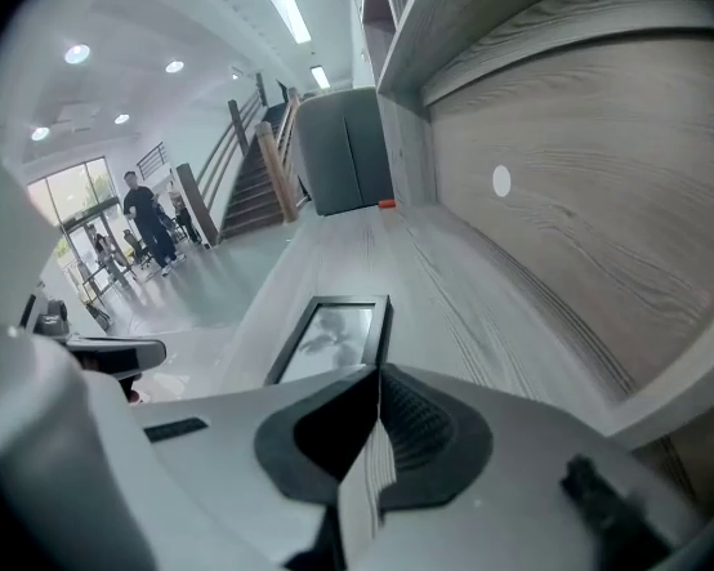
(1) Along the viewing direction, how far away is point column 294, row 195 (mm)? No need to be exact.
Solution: 2666
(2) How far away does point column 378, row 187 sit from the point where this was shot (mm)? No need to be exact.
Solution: 673
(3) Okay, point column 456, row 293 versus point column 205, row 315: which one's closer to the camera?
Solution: point column 456, row 293
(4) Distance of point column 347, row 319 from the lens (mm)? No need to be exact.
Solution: 235
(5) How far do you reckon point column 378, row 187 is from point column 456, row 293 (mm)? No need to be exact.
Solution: 584
